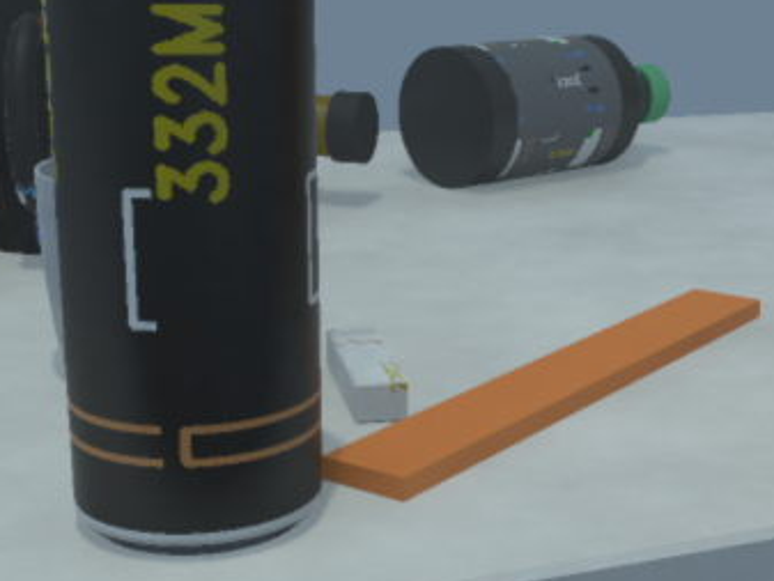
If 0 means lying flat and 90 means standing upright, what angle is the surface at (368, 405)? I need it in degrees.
90
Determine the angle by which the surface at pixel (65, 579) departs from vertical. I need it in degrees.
90
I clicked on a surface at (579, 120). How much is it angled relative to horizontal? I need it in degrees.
86
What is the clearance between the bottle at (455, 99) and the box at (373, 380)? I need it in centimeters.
24.9
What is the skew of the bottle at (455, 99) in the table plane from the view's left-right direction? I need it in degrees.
40
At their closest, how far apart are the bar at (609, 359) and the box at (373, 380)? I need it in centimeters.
0.8
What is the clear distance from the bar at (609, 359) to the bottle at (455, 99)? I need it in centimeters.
19.0
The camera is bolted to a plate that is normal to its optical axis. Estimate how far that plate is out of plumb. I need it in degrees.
15
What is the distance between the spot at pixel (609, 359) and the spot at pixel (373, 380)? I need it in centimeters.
7.4
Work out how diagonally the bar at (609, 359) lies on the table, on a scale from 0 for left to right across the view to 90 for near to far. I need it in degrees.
52
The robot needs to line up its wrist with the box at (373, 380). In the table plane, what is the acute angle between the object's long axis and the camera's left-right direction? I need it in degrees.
80
